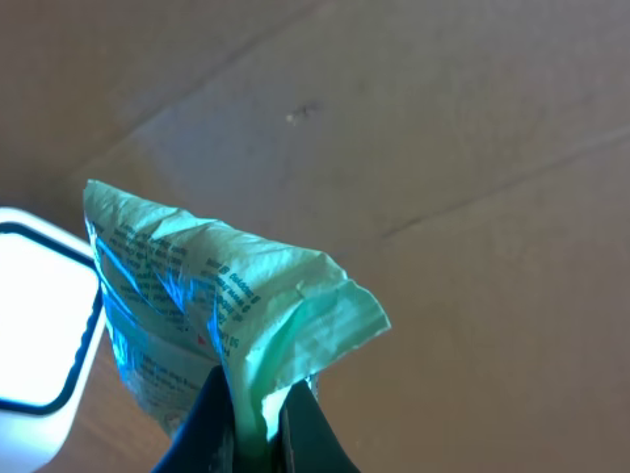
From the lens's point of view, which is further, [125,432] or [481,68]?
[125,432]

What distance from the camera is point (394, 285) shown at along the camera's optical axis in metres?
0.31

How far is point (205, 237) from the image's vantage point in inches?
3.96

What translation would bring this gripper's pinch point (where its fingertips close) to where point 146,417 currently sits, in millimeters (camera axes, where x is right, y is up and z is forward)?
(-121, -106, 223)

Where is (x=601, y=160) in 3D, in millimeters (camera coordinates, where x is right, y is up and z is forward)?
(161, 43, 256)

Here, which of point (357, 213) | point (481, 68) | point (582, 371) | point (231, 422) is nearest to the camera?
point (231, 422)

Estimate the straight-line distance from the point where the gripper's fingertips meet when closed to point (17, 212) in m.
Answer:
0.18

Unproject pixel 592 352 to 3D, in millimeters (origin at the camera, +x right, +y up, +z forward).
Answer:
(202, -85, 332)

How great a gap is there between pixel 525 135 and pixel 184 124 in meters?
0.20

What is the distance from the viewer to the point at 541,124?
0.25 metres

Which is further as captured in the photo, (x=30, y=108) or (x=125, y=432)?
(x=125, y=432)

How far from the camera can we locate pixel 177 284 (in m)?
0.10

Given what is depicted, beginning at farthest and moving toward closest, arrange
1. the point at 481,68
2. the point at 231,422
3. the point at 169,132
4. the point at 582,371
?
the point at 582,371
the point at 169,132
the point at 481,68
the point at 231,422

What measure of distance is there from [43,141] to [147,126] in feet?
0.24

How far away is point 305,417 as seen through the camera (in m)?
0.07

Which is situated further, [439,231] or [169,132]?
[439,231]

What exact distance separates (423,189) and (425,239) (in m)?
0.04

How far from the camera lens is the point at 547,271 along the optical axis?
297 mm

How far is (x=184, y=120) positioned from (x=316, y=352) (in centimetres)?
21.1

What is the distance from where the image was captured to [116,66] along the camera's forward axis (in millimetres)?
237

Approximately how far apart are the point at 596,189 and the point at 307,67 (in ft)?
0.60

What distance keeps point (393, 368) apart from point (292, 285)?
0.971 feet

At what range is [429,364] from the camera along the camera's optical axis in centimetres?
34.9

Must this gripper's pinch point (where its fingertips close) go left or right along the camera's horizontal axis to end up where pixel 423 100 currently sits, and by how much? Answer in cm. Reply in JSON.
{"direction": "right", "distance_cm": 6.9}

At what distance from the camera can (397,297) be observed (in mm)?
316

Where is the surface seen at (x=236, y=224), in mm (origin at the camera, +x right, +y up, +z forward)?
(-54, 9, 289)

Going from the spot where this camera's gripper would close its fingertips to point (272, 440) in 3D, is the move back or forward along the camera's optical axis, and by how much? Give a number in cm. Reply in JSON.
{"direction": "back", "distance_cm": 2.0}
